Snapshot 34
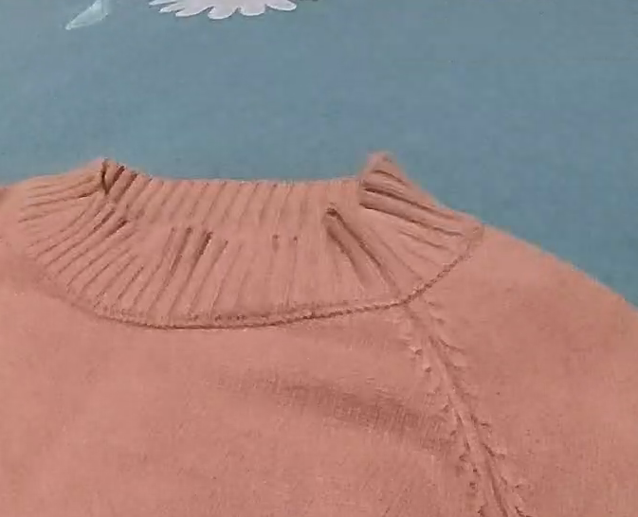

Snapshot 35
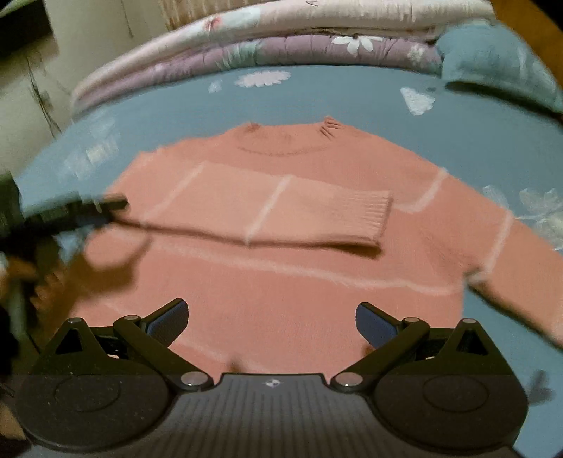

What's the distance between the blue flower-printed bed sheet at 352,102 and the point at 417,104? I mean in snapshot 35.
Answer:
Roughly 13.7 cm.
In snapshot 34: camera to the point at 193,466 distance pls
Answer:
Roughly 17.4 cm.
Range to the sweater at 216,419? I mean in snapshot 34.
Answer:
The depth is 18.5 cm.
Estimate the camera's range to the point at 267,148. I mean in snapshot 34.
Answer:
It's 32.4 cm away.
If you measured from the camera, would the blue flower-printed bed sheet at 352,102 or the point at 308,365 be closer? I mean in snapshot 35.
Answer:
The point at 308,365.
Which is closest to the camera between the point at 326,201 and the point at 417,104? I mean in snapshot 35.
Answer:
I'd say the point at 326,201.
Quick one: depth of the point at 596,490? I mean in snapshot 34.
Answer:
Estimated at 15.0 cm.
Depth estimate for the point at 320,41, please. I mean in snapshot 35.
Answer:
It's 58.7 cm away.
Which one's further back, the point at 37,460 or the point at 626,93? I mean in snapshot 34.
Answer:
I think the point at 626,93.
